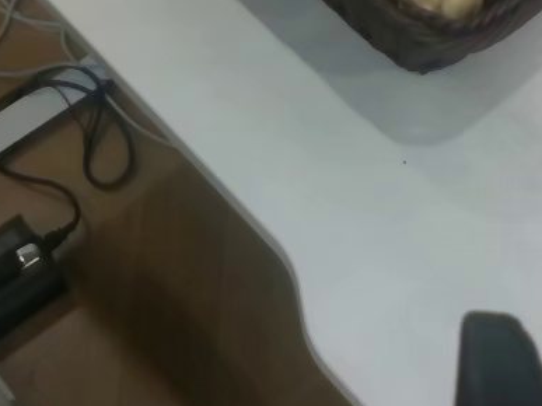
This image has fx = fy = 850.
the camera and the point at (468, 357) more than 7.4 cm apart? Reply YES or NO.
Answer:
YES
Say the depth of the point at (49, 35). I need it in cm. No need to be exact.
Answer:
Approx. 139 cm
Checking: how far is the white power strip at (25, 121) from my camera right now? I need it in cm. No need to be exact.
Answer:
Approx. 132 cm
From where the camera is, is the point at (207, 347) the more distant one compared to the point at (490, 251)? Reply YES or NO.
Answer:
YES
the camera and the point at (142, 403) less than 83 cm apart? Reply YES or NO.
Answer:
NO
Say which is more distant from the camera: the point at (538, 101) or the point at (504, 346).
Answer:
The point at (538, 101)
